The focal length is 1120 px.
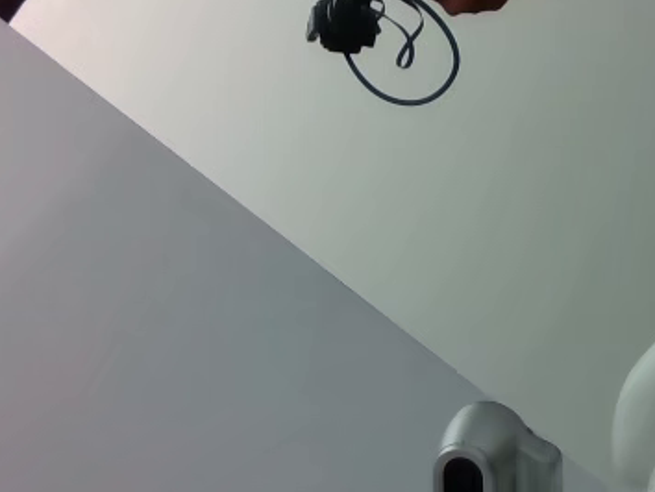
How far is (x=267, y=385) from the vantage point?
83.7 cm

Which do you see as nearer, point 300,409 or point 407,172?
point 300,409

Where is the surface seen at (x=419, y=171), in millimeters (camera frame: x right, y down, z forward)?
(191, -157, 2346)

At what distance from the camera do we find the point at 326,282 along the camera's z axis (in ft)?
2.777

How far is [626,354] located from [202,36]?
112.5cm

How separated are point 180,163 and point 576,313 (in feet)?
5.046

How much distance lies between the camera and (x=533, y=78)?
7.638 ft

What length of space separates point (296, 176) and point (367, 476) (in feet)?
5.286

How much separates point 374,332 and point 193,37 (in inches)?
69.03

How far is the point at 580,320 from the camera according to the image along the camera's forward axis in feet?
7.443

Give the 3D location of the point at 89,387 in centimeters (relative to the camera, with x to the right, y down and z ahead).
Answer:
(-17.6, 10.6, 85.9)

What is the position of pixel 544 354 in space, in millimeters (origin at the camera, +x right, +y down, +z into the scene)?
(444, 222, 2276)

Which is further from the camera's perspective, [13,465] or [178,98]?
[178,98]

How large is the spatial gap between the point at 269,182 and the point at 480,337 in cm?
55.3

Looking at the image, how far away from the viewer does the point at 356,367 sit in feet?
2.723

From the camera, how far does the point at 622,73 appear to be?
2.299m

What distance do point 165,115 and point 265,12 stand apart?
0.310 metres

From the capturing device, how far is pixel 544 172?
7.563 feet

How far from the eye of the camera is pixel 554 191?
2298 mm

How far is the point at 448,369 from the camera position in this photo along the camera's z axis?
0.820m

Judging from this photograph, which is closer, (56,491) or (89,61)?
(56,491)
